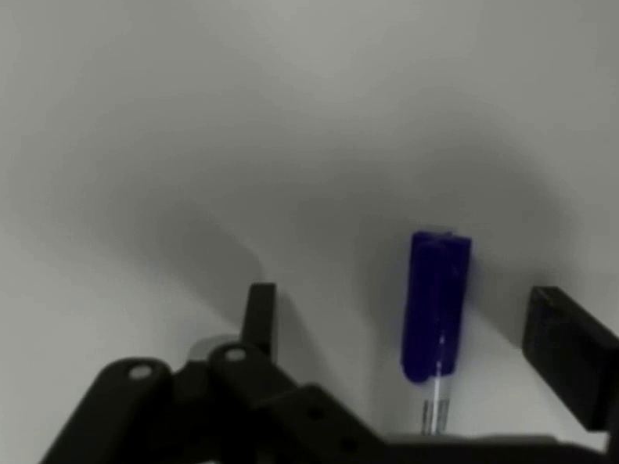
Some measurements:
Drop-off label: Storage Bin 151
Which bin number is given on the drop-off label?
Bin 151
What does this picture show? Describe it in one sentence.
A dark blue, rod-like object with a clear end lies on a pale grey surface between the black fingers of a gripper.
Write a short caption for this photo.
A black gripper reaches around a slim blue object on a pale surface.
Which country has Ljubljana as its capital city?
Ljubljana is the capital of Slovenia.
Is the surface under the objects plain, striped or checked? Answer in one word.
Plain
Point (462,59): how much farther than point (217,462)? Measure in cm. Leave out the unit.
3.4
What's the range from the camera to the point at (435,303)? Measure in cm. Leave out the unit.
15.2
Measure how far the point at (435,303) and point (217,462) are from each other. Measure in cm. Leave out the unit.
6.8
What's the z-distance of point (610,188) from the camera? Measure in cm. Leave out the unit.
15.9
